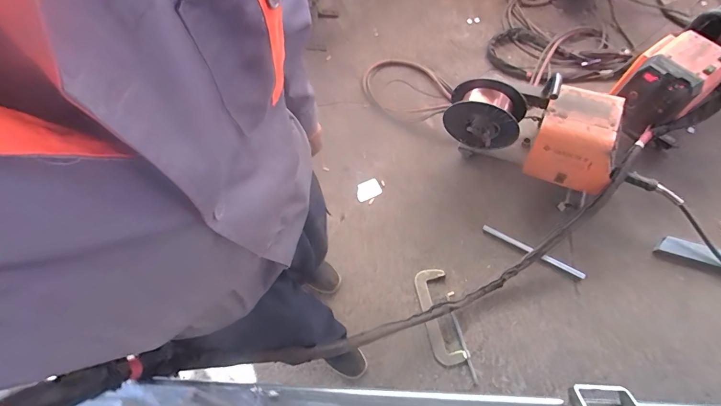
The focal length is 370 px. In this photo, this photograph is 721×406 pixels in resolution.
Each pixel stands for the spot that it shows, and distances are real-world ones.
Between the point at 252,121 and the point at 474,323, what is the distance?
1.23 metres

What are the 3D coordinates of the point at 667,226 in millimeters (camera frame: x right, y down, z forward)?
(1168, 88, 1409)

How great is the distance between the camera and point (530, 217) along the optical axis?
143.6 centimetres

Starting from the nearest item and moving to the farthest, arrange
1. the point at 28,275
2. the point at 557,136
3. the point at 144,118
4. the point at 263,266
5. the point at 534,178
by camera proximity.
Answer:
the point at 144,118
the point at 28,275
the point at 263,266
the point at 557,136
the point at 534,178

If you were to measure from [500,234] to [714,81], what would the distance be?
886mm

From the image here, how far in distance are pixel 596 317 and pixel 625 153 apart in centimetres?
61.6

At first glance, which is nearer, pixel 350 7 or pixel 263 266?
pixel 263 266

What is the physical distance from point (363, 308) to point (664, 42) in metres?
1.60

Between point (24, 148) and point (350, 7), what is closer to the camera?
point (24, 148)

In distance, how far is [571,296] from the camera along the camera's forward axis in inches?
52.42

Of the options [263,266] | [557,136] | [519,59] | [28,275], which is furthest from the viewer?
[519,59]

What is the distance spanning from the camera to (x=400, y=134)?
1691 millimetres

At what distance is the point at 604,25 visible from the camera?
186.3 cm

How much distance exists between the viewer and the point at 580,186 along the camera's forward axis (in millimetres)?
1335

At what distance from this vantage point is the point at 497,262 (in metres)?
1.38

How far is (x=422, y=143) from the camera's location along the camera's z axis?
165.0 centimetres

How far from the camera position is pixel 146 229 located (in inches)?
9.49

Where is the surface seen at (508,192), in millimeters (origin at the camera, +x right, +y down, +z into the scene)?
(592, -43, 1484)

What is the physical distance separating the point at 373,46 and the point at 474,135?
2.931 feet

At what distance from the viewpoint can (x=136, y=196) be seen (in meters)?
0.22

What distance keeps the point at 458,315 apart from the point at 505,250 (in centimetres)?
31.2

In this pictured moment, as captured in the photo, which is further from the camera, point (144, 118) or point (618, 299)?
point (618, 299)

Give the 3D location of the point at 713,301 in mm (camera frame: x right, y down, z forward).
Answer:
(1273, 355, 1335)
